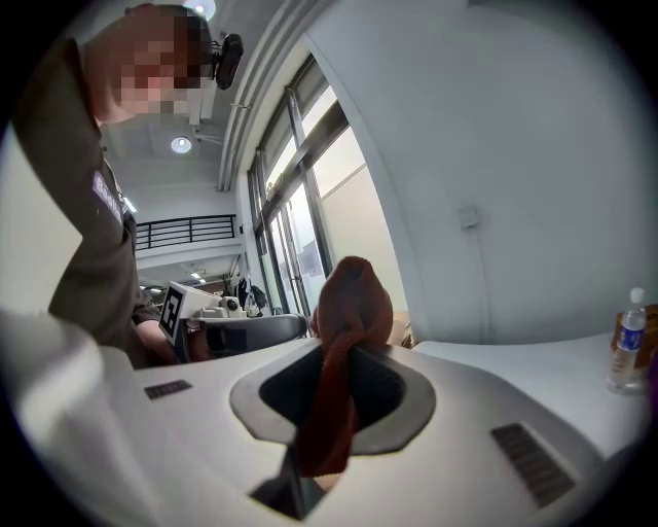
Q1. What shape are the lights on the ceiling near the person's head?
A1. Round

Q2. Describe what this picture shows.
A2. A fisheye view from a gripper shows a reddish-brown cloth-like item held up in front of the camera, with a person in a dark top standing on the left, tall windows behind, and a water bottle on a white table to the right.

Q3. So how far away from us is the cloth at x=345, y=310 in this picture (metres)? No need to be exact. Digits only.
A3. 0.1

Q4. What depth does the camera see the surface at x=291, y=301 at (metres)? No need to be exact. Digits only.
A4. 2.5

